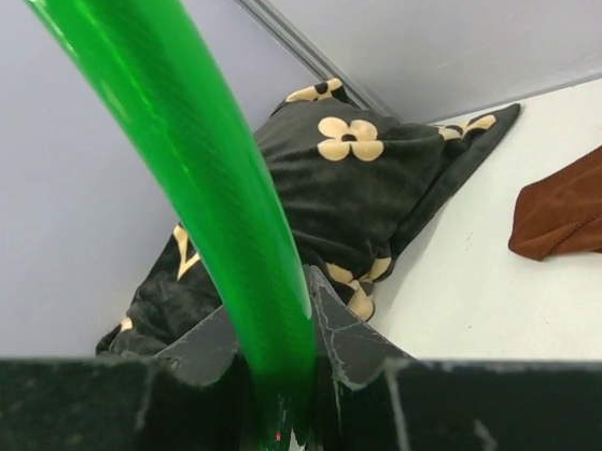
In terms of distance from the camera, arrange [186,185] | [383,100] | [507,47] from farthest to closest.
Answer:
[383,100]
[507,47]
[186,185]

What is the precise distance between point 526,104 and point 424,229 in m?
0.228

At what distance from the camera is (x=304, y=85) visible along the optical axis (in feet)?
2.956

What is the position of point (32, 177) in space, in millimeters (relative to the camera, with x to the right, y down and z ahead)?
(-406, -73, 689)

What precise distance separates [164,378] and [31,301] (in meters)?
0.772

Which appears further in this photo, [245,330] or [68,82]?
[68,82]

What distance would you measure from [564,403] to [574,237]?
0.492 m

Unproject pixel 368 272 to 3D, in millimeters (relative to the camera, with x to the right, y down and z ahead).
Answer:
(95, 67, 659)

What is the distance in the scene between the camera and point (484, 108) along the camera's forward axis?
0.771 metres

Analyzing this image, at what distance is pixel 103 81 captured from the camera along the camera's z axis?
53 mm

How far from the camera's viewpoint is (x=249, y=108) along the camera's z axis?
33.46 inches

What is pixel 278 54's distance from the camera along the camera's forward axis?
2.869 feet

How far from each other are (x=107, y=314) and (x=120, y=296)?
1.37 inches

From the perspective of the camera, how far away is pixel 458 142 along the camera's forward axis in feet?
2.244

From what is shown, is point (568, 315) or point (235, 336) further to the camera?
point (568, 315)

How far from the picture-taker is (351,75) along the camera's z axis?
89.5 cm

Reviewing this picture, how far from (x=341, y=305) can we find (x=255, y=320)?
3.6cm

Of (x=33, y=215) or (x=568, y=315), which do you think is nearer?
(x=568, y=315)

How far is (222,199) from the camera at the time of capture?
0.206ft

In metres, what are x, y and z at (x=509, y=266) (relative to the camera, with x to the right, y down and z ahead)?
(0.231, 0.045, 0.520)

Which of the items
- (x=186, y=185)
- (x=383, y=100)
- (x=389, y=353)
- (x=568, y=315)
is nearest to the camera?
(x=186, y=185)

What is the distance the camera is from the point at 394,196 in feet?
2.115
